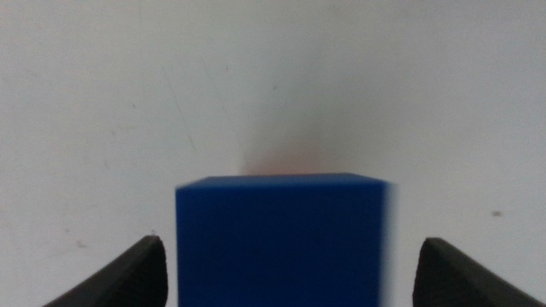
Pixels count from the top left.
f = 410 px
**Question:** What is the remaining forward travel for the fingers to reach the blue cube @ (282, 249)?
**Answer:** 0.9 in along the approach axis.

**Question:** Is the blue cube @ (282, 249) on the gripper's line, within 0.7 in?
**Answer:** yes

